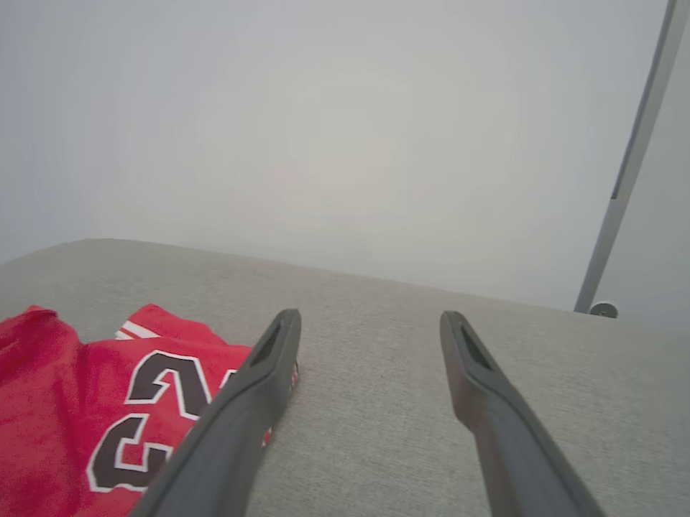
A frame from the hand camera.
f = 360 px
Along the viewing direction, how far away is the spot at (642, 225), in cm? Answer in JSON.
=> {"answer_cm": 50.0}
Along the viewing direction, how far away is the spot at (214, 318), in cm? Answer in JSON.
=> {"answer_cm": 35.3}
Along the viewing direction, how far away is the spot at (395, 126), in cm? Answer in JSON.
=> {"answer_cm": 51.9}
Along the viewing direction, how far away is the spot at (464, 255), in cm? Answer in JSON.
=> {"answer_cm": 57.7}
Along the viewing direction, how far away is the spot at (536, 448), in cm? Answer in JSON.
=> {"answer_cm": 6.1}
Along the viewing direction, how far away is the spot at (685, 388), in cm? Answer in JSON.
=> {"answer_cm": 26.2}
